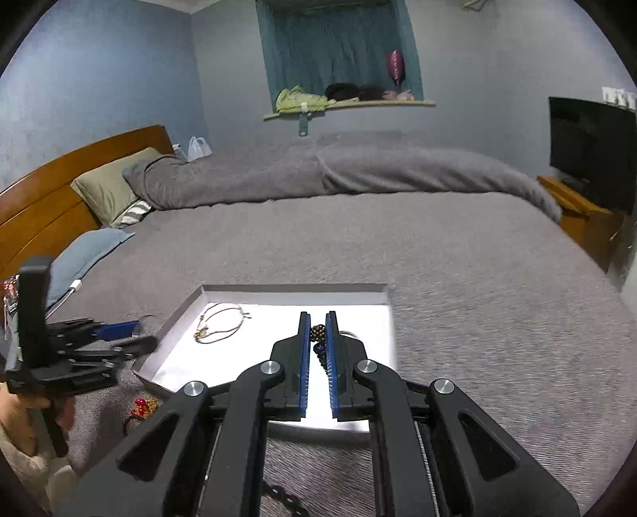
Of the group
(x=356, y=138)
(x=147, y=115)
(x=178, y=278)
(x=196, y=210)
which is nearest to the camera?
(x=178, y=278)

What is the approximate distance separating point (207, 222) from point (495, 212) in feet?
2.762

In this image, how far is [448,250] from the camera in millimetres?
391

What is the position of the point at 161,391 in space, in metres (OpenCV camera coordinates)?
(-0.172, 0.145, 0.204)

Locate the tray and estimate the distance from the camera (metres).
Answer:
(279, 293), 0.339 metres

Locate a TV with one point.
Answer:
[590, 147]

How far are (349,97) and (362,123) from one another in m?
0.293

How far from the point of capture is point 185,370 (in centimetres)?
25.8

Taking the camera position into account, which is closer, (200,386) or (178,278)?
(200,386)

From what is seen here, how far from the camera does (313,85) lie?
222.4cm

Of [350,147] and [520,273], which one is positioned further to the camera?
[350,147]

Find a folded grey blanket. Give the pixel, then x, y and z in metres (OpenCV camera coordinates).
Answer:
[398,167], at (0.251, -0.282, 0.673)

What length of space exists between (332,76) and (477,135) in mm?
1639

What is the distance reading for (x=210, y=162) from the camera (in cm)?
122.1

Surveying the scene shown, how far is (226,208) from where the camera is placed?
2.715 ft

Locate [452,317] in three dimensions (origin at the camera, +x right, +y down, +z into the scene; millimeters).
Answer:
(169, 69, 263)

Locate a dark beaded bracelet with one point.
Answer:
(319, 334)

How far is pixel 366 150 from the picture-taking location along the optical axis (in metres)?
0.791

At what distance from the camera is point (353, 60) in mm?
1996

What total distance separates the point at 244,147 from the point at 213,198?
639 millimetres

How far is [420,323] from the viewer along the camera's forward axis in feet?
0.881
